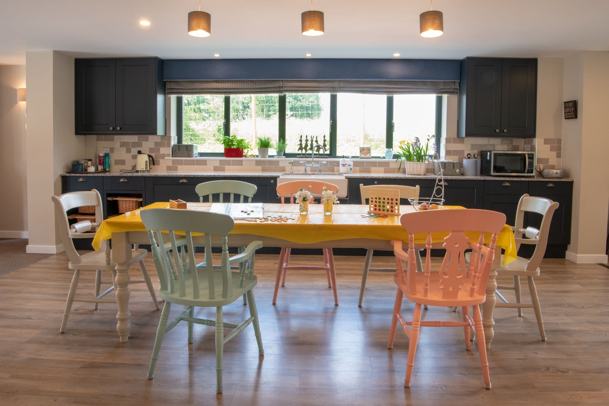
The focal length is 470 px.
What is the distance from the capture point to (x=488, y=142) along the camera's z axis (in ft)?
19.4

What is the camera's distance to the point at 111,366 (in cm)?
255

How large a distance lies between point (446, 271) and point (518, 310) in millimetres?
1424

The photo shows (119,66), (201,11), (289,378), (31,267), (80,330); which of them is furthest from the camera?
(119,66)

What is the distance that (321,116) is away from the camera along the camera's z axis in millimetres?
6262

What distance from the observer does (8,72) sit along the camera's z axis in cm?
620

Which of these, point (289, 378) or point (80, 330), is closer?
point (289, 378)

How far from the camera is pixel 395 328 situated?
2.77 metres

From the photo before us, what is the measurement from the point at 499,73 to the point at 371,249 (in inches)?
140

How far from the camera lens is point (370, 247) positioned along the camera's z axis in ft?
9.03

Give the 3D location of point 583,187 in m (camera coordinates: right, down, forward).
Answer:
(3.09, -0.18, 5.22)

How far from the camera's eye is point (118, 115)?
5711 millimetres

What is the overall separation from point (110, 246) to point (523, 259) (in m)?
4.66

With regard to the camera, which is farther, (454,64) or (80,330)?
(454,64)

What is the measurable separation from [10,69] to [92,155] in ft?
5.29

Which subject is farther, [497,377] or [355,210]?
[355,210]

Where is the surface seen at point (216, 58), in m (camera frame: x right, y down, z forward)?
(-1.07, -1.77, 5.75)

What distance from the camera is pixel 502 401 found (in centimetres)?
222

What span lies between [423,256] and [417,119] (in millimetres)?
2014

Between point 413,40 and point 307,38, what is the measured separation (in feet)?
3.52

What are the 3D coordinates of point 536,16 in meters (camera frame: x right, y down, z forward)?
(1.93, -1.55, 3.92)

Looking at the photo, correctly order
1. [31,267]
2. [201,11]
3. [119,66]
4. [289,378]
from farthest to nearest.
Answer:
[119,66]
[31,267]
[201,11]
[289,378]

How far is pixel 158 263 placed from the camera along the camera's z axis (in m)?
2.37
